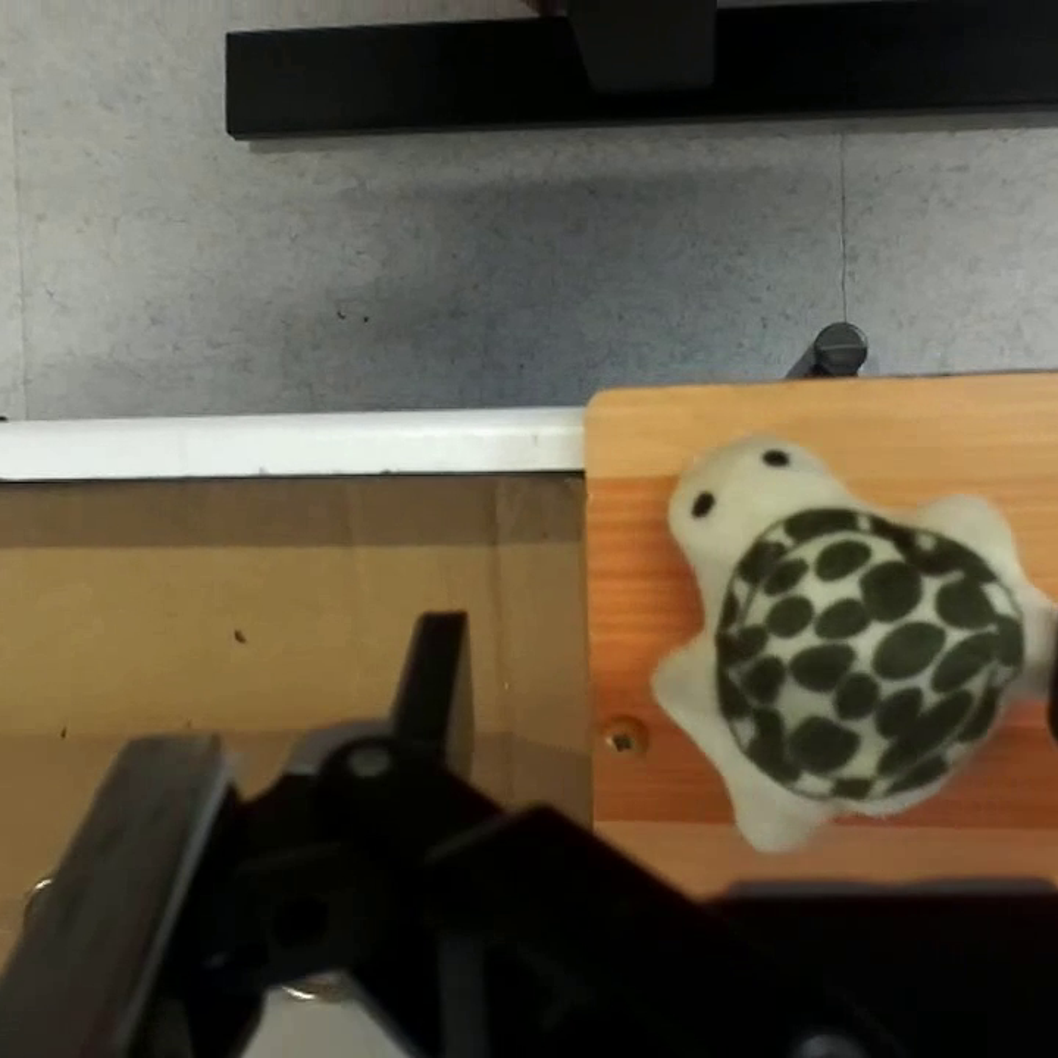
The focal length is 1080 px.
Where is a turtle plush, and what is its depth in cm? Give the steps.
Position in the image: (864, 656)
Endpoints: (728, 447), (942, 785)
Size in pixels = √((942 - 728)² + (785 - 447)²) = 400 px
True size ≈ 6.6 cm
Depth = focal length · true size / size in pixels = 1080 · 6.6 / 400 = 17.8 cm
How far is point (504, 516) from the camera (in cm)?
29.3
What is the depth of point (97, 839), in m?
0.10
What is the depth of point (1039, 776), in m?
0.19
